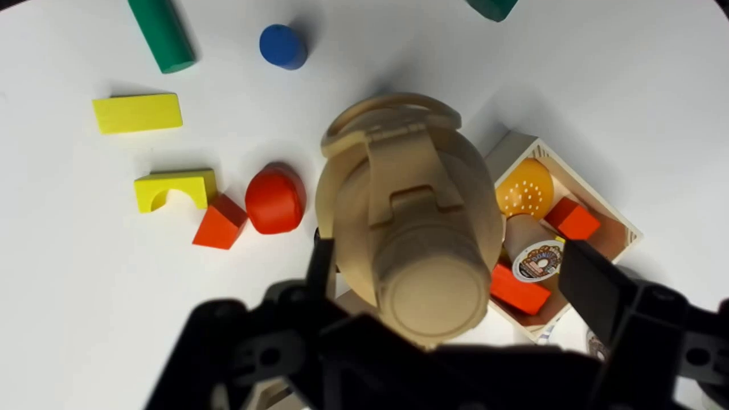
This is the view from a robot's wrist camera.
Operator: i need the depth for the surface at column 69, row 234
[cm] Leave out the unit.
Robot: 42.5
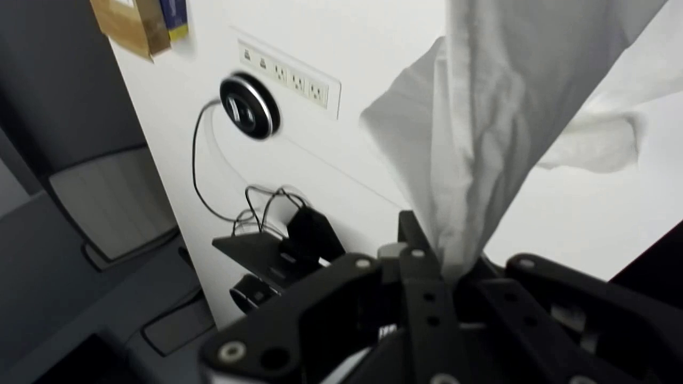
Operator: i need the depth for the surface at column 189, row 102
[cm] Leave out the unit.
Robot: 91.0
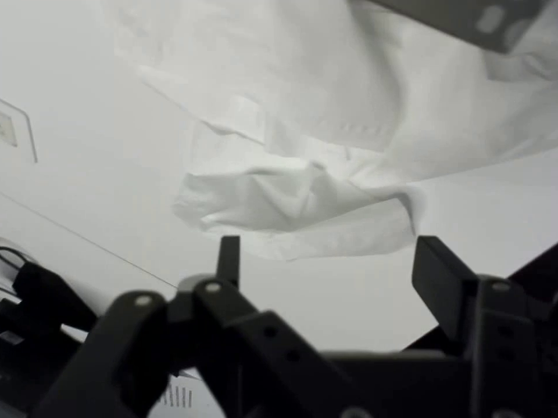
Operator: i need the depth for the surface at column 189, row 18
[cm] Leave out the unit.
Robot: 28.0
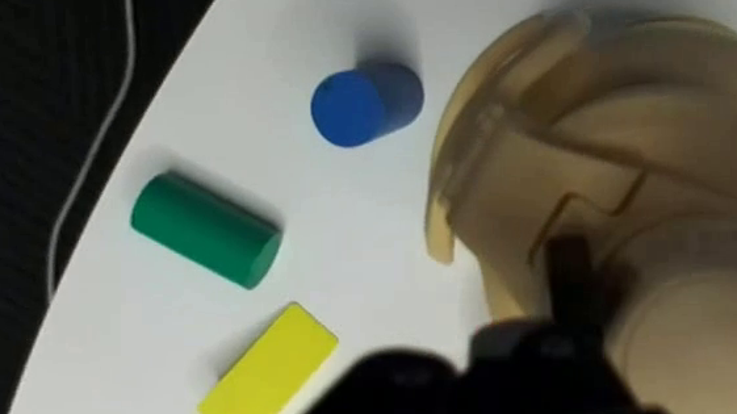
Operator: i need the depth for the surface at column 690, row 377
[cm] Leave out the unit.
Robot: 14.7
